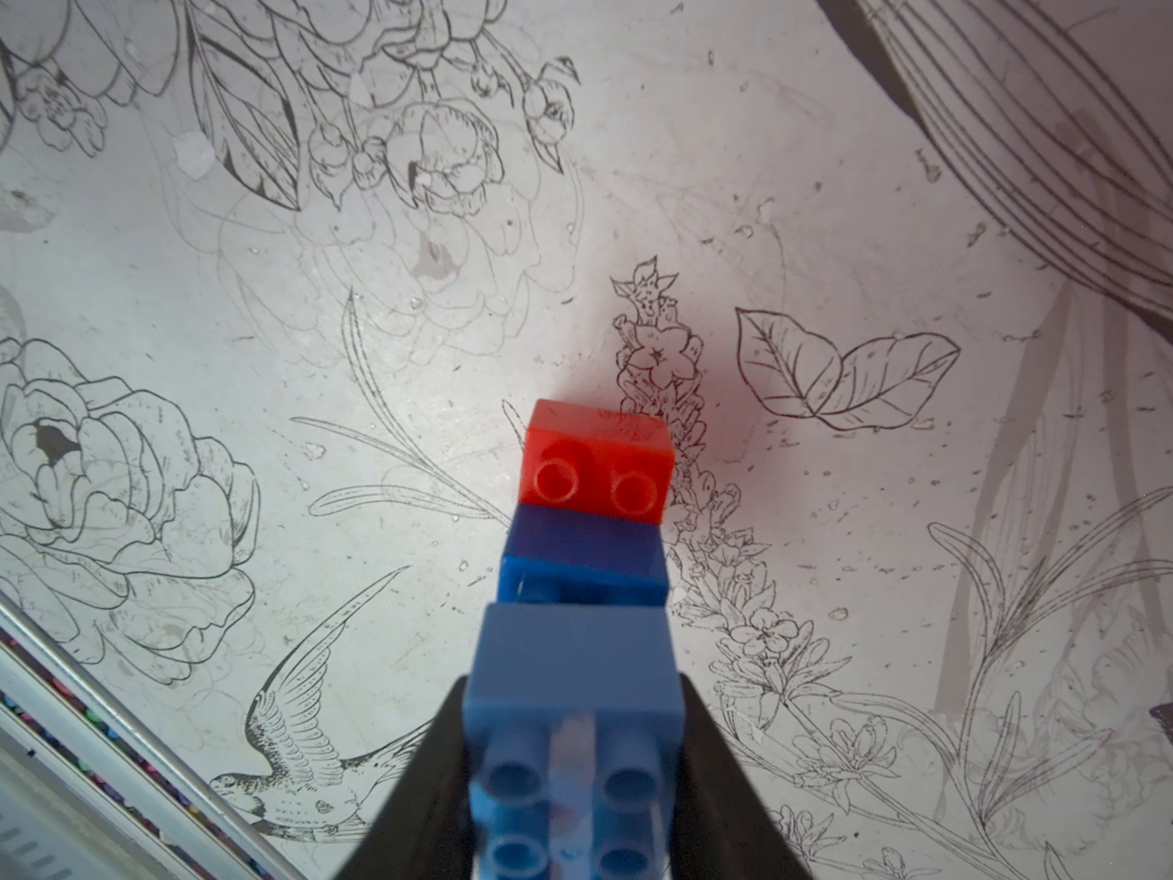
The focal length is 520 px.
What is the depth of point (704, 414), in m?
0.163
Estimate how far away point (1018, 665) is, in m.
0.190
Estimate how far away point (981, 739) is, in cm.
20.3
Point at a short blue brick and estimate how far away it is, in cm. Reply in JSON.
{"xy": [575, 557], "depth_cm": 9.8}
